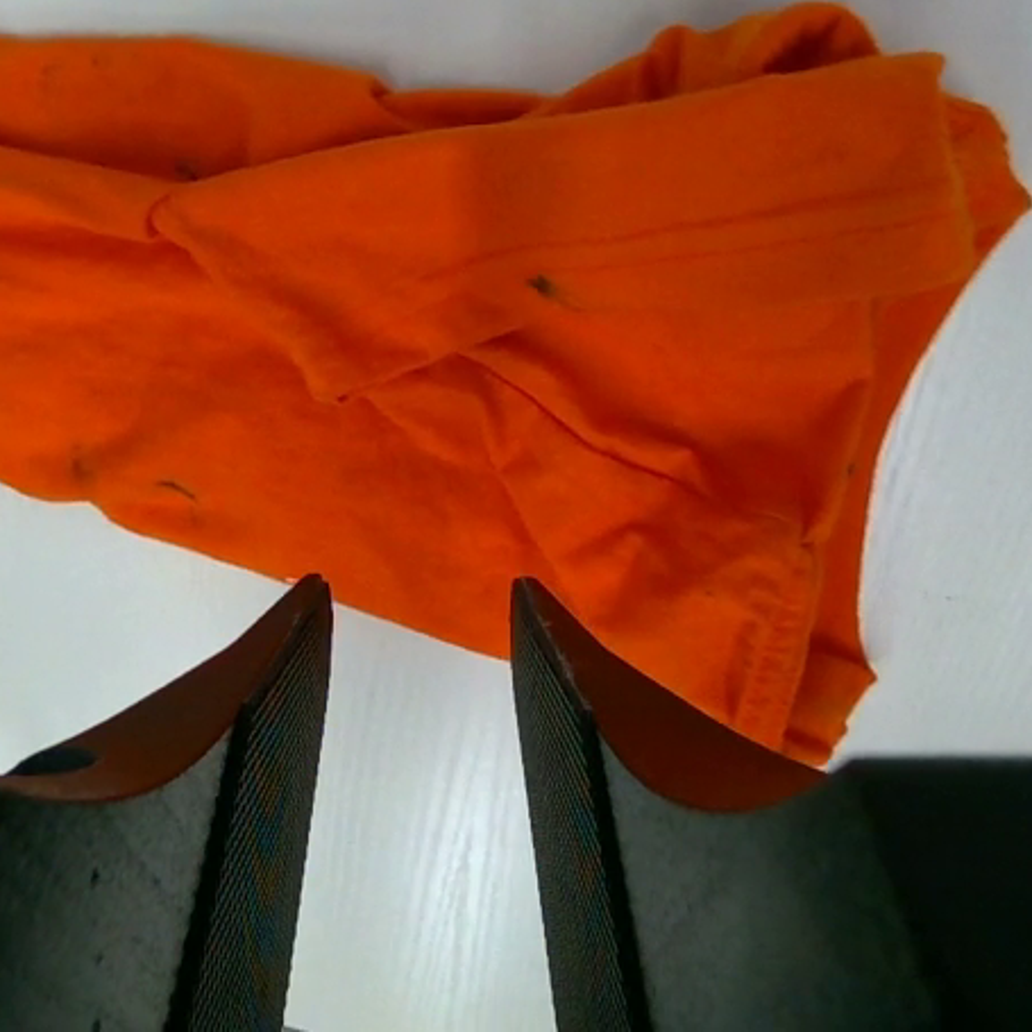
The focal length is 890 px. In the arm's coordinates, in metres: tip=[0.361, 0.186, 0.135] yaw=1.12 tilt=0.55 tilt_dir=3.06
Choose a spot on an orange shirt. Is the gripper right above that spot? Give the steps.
Orange shirt: pixel (497, 330)
Going straight down, the gripper lands at: (504, 422)
Offset right in the picture ≈ -0.002 m
Offset up in the picture ≈ 0.027 m
Picture right, in the arm's axes = (cos(yaw), sin(yaw)) = (cos(1.12), sin(1.12)) = (0.436, 0.900)
Picture up, in the arm's axes = (-sin(yaw), cos(yaw)) = (-0.900, 0.436)
Move = offset right × picture right + offset up × picture up = -0.002 × (0.436, 0.900) + 0.027 × (-0.900, 0.436) = (-0.025, 0.010) m
New position = tip + move = (0.361, 0.186) + (-0.025, 0.010) = (0.336, 0.196) m
Length of the move = √((-0.025)² + 0.010²) = 0.027 m
Lined up (within 0.02 m)? 0.027 ≥ 0.02, so no
